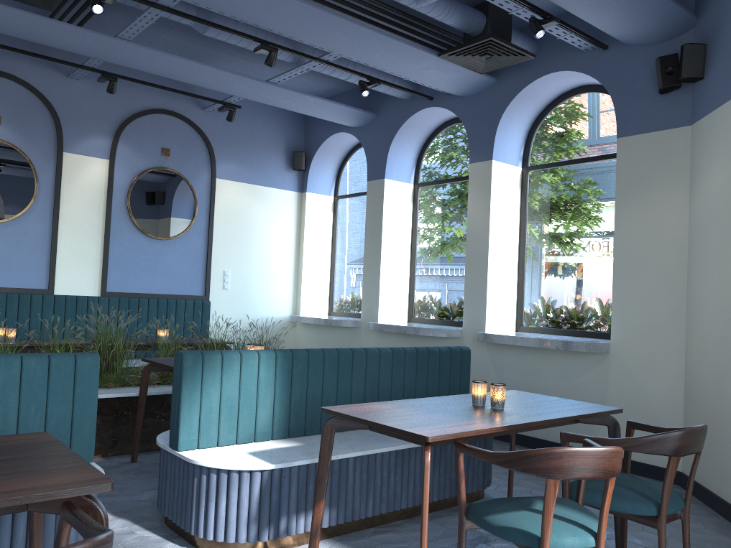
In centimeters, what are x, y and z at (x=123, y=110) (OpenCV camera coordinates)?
(-274, -185, 724)

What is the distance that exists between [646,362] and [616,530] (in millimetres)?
1984

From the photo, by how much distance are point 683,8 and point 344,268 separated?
5239 millimetres

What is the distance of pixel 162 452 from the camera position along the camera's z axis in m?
3.41

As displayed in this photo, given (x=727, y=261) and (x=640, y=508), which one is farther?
(x=727, y=261)

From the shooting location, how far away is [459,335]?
251 inches

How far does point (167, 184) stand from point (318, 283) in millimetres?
2449

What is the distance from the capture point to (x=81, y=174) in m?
6.95

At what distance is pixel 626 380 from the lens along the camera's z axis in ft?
16.6

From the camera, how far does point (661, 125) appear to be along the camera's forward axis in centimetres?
497

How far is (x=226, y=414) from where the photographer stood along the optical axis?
336cm

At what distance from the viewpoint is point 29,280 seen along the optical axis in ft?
21.7

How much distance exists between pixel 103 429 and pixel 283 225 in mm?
4388

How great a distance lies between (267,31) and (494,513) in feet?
16.0

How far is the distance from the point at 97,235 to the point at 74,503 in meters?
5.97

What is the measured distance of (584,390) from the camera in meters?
5.34

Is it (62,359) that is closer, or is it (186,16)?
(62,359)

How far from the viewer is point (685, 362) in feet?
15.5

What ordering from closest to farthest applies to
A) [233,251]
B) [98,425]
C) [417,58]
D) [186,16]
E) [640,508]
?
[640,508]
[98,425]
[186,16]
[417,58]
[233,251]

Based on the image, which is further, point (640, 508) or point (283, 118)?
point (283, 118)

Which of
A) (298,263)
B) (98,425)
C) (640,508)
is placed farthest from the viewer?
(298,263)

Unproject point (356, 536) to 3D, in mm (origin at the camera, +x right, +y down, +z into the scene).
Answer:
(-50, 1394, 3388)

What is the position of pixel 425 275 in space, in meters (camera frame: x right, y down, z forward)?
(0.72, 0.02, 7.55)
